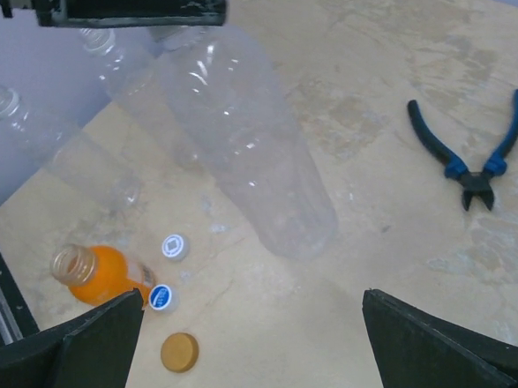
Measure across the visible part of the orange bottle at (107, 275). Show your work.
True span ~ 11.3 cm
Edge pixels: (51, 274), (153, 277)
Span in pixels = sqrt((153 - 51)**2 + (277 - 274)**2) = 102 px
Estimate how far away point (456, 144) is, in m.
0.419
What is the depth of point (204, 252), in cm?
45.8
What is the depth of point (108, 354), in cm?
11.0
